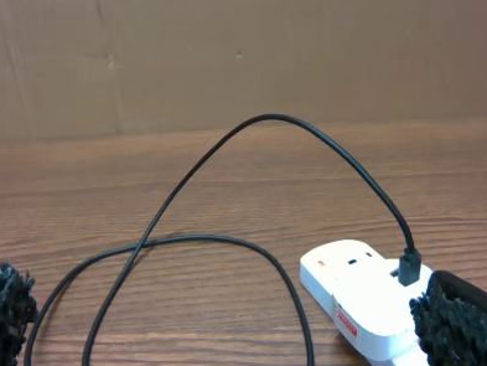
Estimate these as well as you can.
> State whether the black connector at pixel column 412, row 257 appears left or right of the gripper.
right
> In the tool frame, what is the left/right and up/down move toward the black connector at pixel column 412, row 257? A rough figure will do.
111 mm right; 96 mm down
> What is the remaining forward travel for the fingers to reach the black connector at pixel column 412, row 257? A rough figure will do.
125 mm
